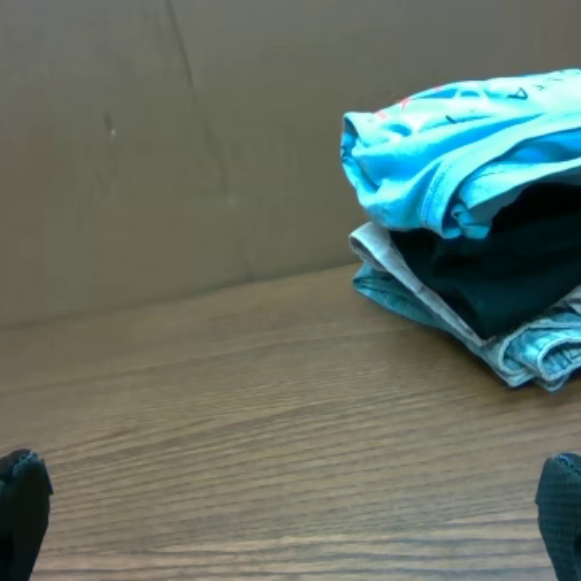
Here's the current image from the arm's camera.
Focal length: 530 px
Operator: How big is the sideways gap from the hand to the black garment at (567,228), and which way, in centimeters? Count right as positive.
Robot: 17.1
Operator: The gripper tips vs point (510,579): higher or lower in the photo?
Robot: higher
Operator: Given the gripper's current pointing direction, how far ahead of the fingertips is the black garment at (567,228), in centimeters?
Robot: 24.4
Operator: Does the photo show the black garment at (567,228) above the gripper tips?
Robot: yes
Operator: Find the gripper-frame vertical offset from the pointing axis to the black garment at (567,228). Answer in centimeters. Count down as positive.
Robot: 3.1
